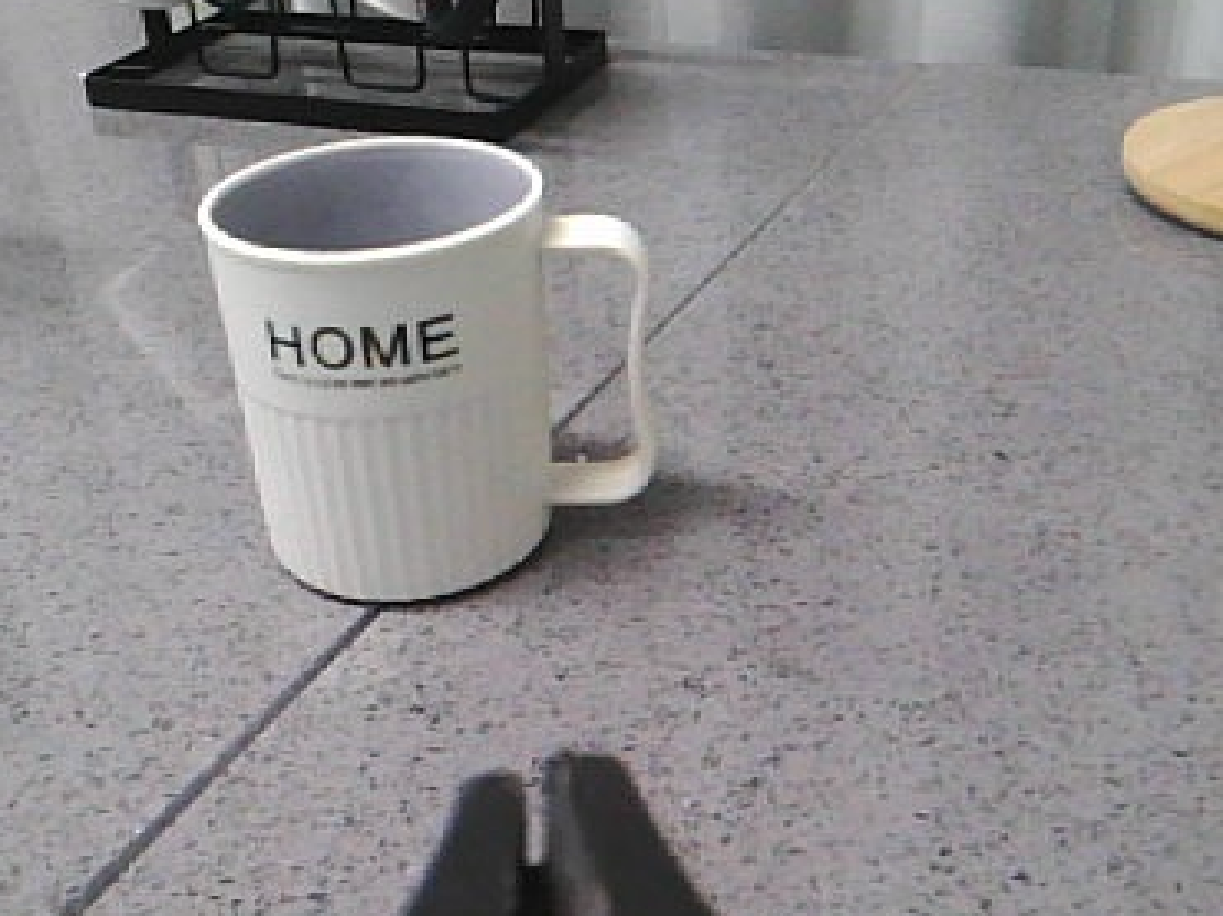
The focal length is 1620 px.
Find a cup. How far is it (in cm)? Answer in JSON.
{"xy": [378, 262], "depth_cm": 35.6}
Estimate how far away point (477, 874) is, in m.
0.096
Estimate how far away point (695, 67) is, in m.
0.772
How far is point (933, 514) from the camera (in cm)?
42.8
